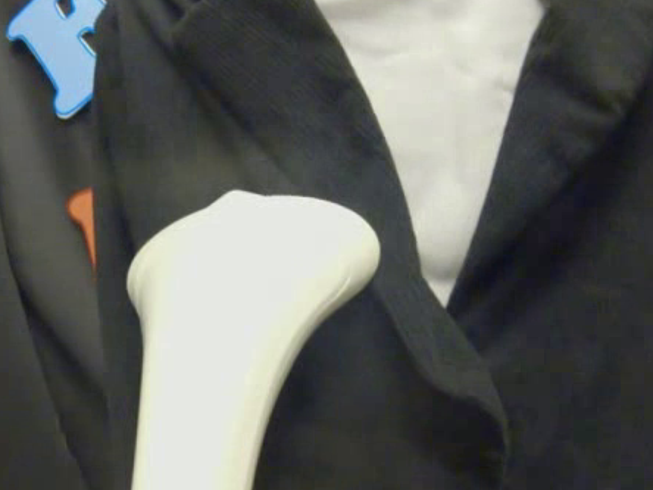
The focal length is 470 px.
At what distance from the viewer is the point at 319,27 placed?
0.201 meters

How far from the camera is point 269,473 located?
220 mm

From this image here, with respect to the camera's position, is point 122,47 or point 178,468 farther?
point 122,47

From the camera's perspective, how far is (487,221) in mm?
189

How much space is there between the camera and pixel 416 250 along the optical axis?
0.635 ft

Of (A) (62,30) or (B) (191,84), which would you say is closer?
(B) (191,84)

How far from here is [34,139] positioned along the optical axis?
0.733 meters

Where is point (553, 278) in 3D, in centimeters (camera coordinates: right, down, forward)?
(9.7, 1.0, 18.3)

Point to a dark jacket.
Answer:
(600,292)

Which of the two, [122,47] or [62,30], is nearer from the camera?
[122,47]

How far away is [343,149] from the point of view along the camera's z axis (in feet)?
0.643

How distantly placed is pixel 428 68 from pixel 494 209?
7.6 cm

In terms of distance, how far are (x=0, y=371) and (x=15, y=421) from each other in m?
0.122

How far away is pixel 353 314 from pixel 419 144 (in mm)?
91

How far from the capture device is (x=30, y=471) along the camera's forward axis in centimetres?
69.3

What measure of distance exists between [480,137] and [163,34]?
16.5cm

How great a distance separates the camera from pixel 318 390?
0.697 ft

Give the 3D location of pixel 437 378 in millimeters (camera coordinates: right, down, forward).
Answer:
(48, 59, 183)
